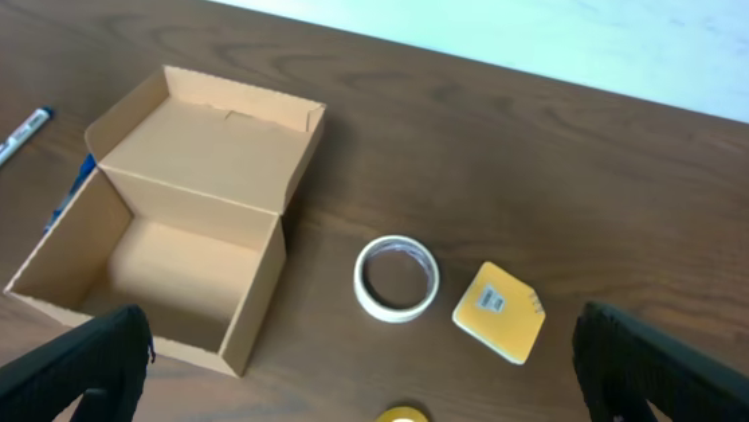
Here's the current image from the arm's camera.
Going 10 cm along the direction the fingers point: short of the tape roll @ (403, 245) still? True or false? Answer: True.
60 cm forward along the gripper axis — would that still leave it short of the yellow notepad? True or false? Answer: False.
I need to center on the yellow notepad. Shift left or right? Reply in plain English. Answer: Horizontally, the yellow notepad is offset from the gripper to the right.
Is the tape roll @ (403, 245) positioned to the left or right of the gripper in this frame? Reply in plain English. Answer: Measured against the claw, the tape roll @ (403, 245) lies right.
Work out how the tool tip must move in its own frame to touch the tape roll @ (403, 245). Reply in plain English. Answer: The hand-frame displacement from the fingertips to the tape roll @ (403, 245) is 4.8 cm right, 20.1 cm down and 34.4 cm forward.
